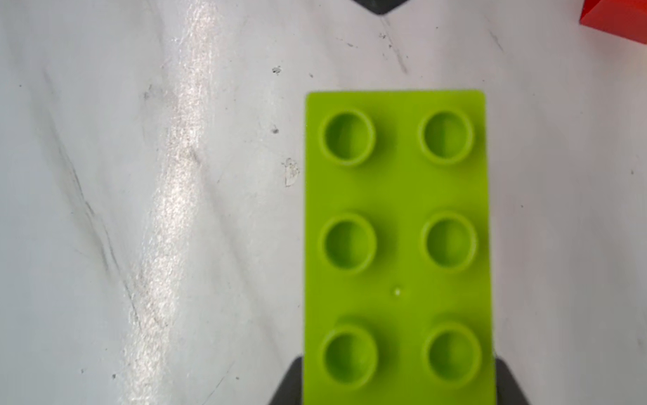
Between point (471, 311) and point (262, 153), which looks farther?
point (262, 153)

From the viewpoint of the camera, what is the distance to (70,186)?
271 mm

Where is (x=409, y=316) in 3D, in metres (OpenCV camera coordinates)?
(0.014, 0.017, 0.078)

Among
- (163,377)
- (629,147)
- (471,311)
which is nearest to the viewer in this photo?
(471,311)

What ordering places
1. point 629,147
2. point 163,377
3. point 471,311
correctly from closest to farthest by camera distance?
point 471,311 < point 629,147 < point 163,377

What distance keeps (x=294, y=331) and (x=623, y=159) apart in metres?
0.19

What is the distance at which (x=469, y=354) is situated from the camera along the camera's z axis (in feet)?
0.25

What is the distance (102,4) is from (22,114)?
6.9cm

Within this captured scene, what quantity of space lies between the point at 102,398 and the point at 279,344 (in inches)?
3.49

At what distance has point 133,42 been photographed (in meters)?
0.27

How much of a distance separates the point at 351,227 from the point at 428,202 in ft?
0.04

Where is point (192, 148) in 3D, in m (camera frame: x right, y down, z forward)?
(-0.067, -0.029, 0.262)

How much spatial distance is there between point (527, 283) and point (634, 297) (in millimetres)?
54

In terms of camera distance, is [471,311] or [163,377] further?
[163,377]

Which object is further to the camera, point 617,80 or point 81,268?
point 81,268

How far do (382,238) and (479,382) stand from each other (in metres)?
0.03

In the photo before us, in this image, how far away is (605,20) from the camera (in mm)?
219

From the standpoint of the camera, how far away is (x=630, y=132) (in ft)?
0.74

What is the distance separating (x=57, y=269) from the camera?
271 millimetres

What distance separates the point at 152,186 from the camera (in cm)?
26.4

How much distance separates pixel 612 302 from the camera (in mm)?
227

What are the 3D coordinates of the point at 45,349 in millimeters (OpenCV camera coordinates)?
(-134, 64, 270)

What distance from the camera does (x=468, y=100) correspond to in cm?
7.5
